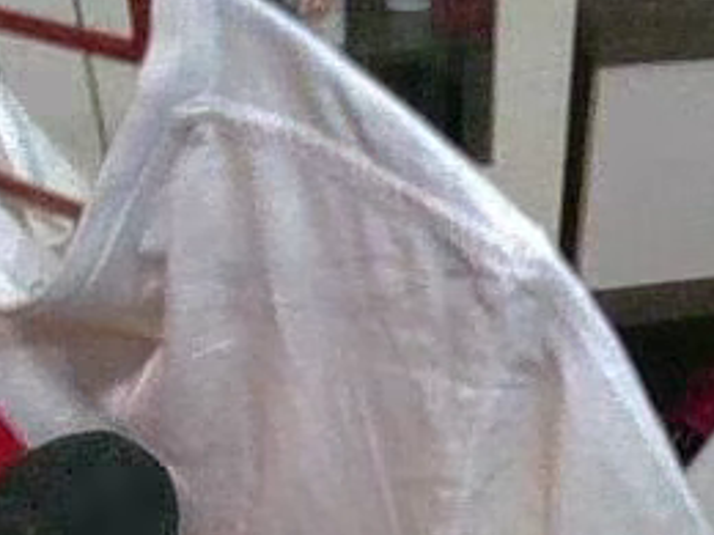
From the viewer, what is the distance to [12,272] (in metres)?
0.36

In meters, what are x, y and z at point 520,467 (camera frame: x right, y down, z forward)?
(0.043, 0.053, 0.292)

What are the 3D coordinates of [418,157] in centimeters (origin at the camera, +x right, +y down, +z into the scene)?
(1.5, -2.5, 27.4)

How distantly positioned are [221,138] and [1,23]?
0.10 metres

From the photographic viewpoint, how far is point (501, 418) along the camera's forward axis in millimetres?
289

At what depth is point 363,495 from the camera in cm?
33.2

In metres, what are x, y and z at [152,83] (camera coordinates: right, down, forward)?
(-0.052, -0.046, 0.303)

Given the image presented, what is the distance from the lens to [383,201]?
0.931ft

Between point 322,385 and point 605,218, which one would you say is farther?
point 605,218

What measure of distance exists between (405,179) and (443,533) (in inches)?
4.16

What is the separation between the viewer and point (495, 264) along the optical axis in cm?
27.1

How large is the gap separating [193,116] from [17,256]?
9.1 centimetres

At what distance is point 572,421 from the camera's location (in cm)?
27.5

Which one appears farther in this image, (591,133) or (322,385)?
(591,133)

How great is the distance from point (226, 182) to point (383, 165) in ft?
0.17

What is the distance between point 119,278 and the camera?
33.9 cm

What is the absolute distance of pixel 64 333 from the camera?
36.1cm

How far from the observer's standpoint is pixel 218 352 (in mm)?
343

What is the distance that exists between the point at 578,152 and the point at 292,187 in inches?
27.92

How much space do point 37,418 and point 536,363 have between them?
19.3 cm
